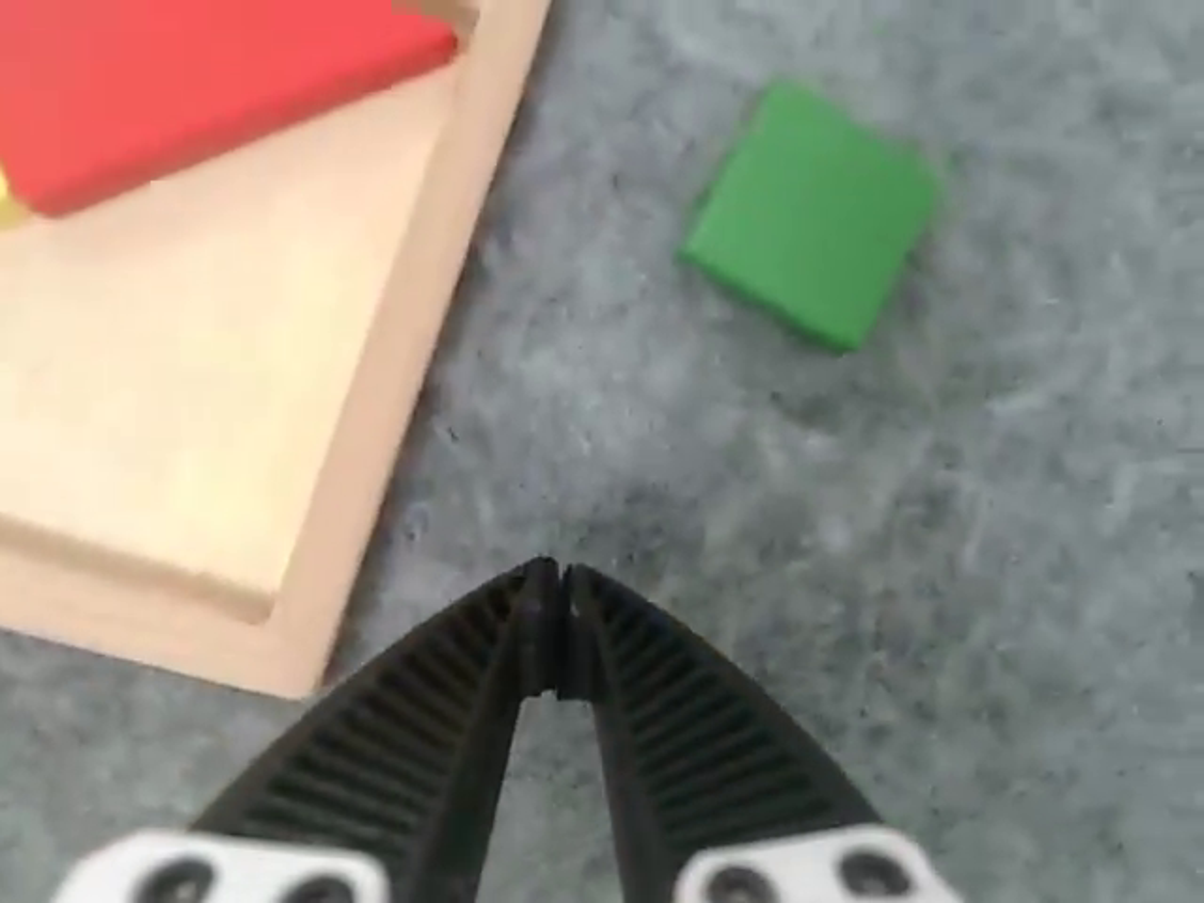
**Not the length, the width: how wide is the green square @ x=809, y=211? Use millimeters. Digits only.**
36

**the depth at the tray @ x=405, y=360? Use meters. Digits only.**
0.14

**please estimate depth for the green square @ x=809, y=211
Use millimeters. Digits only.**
148

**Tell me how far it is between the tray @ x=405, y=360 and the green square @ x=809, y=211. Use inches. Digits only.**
3

